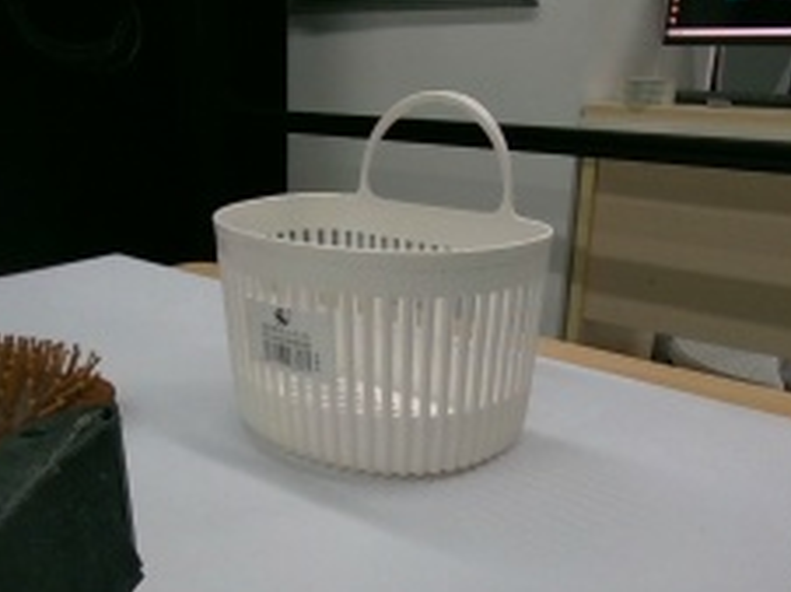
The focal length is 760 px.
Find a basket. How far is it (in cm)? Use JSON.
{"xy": [383, 288], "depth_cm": 29.2}
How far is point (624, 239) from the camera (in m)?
1.48
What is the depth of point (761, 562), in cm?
27.5
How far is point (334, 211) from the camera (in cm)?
41.1
